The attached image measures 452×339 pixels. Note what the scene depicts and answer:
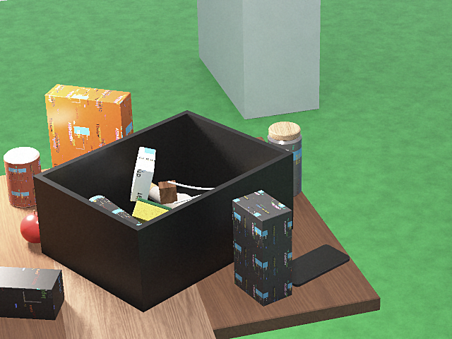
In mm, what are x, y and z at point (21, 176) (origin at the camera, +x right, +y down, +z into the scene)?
(-421, 14, 2389)

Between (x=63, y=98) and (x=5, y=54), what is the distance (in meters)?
3.437

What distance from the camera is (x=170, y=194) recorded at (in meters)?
2.259

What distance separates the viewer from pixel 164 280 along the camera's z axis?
2.088 meters

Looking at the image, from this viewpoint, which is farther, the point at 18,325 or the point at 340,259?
the point at 340,259

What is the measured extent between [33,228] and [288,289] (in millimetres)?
525

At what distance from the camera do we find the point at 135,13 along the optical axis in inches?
245.42

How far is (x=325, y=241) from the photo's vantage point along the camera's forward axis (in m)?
2.276

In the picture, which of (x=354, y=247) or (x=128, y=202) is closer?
(x=128, y=202)

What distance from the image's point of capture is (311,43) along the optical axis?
193.77 inches

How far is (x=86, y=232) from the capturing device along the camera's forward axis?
2.119 metres

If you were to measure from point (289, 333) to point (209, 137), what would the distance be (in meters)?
1.362

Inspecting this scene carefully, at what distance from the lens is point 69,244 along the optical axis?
7.141 ft

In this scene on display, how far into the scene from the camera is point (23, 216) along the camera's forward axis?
7.861ft

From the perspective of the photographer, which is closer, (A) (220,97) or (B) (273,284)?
(B) (273,284)

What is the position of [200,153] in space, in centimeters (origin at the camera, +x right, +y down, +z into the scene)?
(-5.4, -3.3, 243.3)

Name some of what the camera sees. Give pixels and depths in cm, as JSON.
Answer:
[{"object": "cube", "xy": [167, 192], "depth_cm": 225.7}, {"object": "box", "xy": [263, 247], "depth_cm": 202.5}]

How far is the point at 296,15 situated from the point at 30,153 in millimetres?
2607
